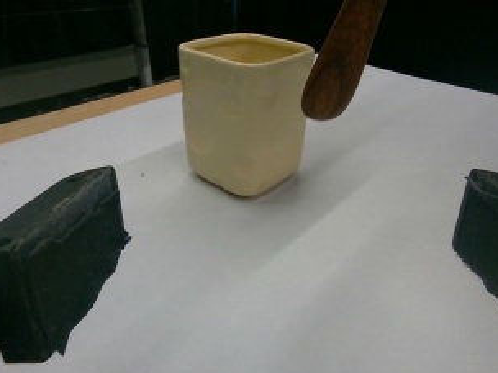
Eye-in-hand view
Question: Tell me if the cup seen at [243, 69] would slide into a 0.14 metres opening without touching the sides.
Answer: Yep

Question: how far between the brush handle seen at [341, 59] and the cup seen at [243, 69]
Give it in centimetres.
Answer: 6.5 centimetres

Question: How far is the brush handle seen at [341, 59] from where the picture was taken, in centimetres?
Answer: 20.0 centimetres

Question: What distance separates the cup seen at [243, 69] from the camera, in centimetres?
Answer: 23.0 centimetres

